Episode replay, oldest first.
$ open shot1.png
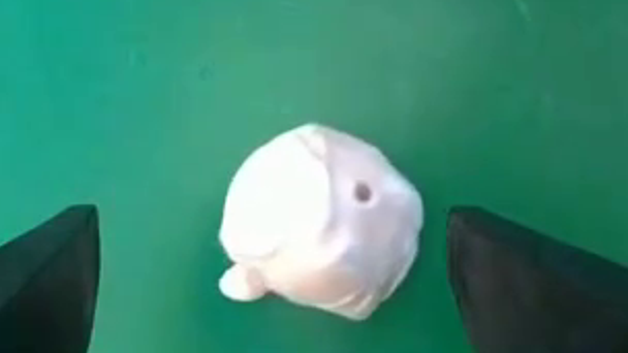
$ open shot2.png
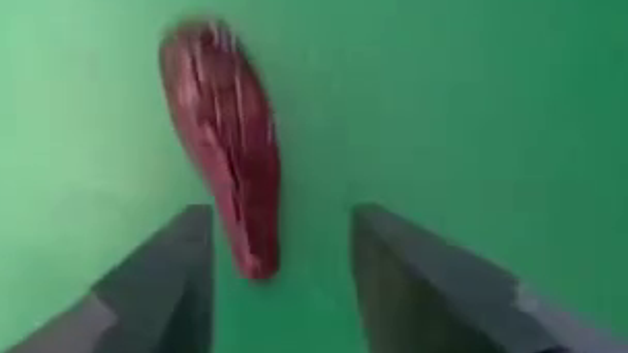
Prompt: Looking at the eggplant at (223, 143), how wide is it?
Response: ~2.0 centimeters.

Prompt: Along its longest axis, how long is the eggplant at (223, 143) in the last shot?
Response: ~6.2 centimeters.

